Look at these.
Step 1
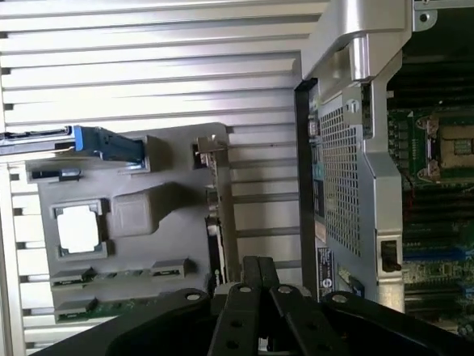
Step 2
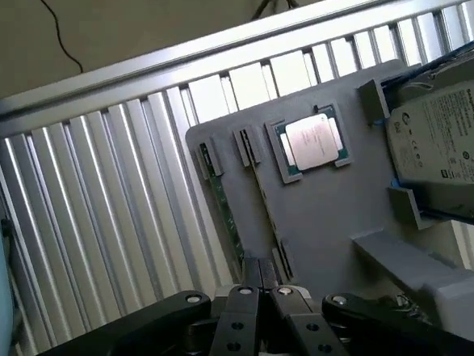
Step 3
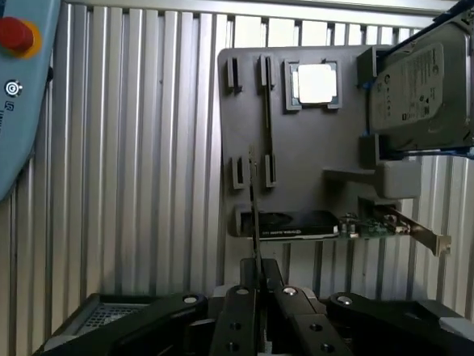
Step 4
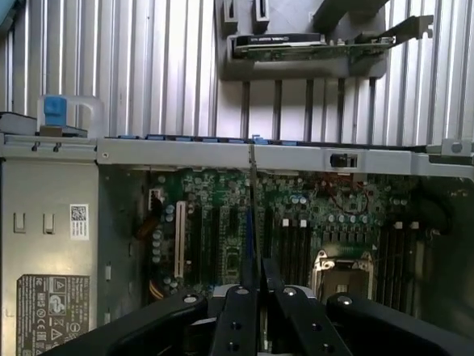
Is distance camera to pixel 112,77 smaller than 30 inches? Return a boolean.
true
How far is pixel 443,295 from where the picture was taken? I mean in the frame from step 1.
roughly 14.0 inches
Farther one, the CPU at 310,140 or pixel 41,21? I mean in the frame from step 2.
pixel 41,21
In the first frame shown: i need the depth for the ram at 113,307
roughly 13.9 inches
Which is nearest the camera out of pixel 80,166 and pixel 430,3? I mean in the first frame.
pixel 430,3
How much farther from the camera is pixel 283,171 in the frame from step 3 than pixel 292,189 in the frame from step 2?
3.0 inches
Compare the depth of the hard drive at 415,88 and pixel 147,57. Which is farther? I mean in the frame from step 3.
pixel 147,57
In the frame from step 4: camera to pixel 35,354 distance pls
roughly 8.7 inches
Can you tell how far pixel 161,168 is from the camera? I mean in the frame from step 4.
roughly 10.8 inches
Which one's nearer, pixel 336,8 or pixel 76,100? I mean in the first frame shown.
pixel 336,8
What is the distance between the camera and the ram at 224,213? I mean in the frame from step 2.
roughly 11.0 inches
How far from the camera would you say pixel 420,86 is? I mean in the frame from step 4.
roughly 16.0 inches
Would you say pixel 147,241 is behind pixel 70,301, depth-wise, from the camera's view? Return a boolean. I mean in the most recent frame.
true
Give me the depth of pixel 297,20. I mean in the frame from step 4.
roughly 15.0 inches
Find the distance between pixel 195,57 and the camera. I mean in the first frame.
roughly 14.3 inches
